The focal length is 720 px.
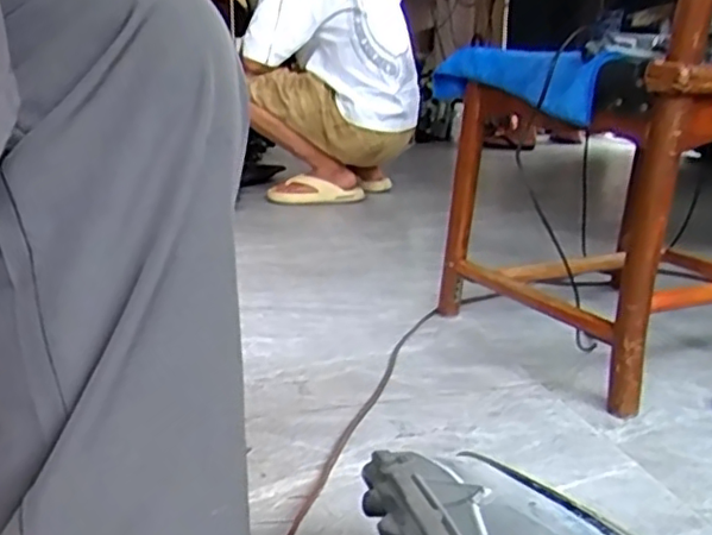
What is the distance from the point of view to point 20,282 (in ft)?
1.105

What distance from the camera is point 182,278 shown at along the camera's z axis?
1.209 ft

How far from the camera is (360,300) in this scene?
1299mm

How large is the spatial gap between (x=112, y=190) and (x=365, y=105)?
1.603m

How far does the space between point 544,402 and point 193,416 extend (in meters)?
0.646

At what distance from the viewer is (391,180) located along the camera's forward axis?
221.9 cm

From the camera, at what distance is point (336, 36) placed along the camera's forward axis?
186.4 cm

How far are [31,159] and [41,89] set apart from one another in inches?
1.30

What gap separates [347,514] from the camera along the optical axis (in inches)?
27.46

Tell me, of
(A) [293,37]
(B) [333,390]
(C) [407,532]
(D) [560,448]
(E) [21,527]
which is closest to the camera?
(E) [21,527]

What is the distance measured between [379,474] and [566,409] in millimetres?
485

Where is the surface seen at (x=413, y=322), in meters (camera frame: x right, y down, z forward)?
(0.090, 0.087, 1.138)

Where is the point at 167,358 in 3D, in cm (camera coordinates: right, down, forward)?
(-9.6, 4.6, 36.6)

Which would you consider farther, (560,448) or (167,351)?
(560,448)

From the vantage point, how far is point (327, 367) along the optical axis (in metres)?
1.008

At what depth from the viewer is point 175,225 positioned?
36.1 cm

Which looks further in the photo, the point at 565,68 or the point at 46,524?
the point at 565,68

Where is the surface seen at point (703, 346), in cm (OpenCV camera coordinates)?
(54.0, 12.3, 112.5)

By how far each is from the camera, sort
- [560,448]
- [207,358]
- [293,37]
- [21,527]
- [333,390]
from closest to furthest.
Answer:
1. [21,527]
2. [207,358]
3. [560,448]
4. [333,390]
5. [293,37]

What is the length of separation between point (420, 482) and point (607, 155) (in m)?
2.451

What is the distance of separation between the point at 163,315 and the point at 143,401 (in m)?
0.044

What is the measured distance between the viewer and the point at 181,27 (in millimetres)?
354
